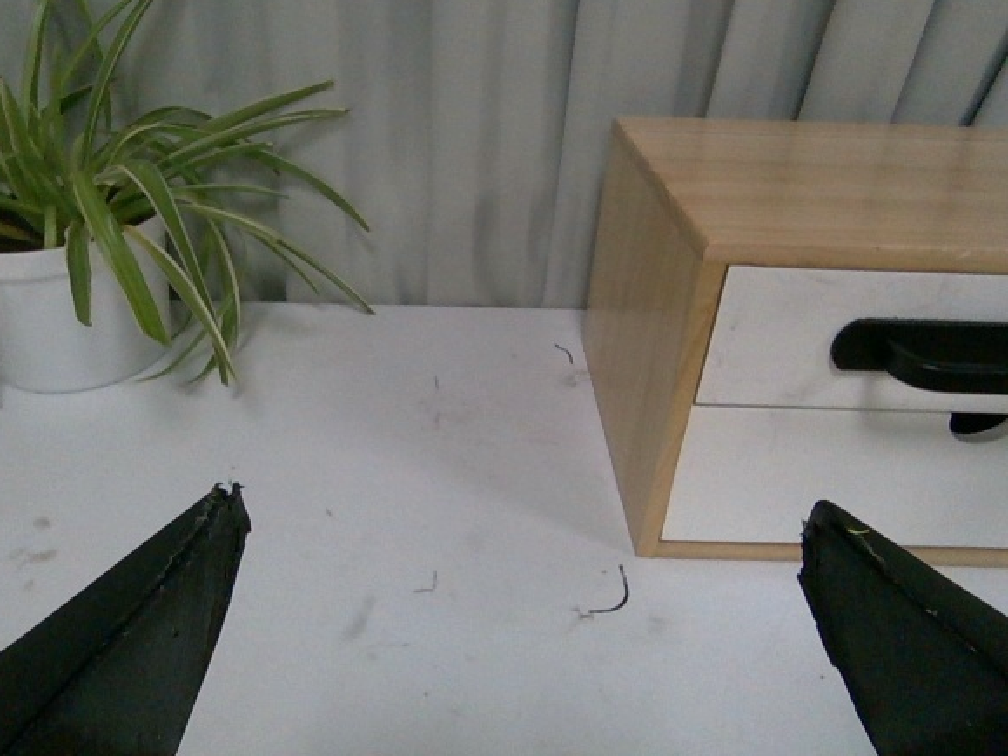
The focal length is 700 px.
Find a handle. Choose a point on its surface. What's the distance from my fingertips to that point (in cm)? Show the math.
Where the fingertips would meet: pixel (511, 494), depth ≈ 10.2 cm
Handle: pixel (947, 356), depth ≈ 33.6 cm
Forward = object depth - fingertip depth = 33.6 - 10.2 = 23.4 cm
Right of the fingertips ≈ 23.4 cm
Down from the fingertips ≈ -1.7 cm
Straight-line distance = √(forward² + right² + down²) = √(23.4² + 23.4² + (-1.7)²) = 33.1 cm
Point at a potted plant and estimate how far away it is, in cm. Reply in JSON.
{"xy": [35, 173], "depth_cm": 50.2}
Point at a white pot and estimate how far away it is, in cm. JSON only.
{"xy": [16, 295], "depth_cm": 49.6}
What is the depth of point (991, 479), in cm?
39.1
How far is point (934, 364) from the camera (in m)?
0.330
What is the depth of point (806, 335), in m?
0.345
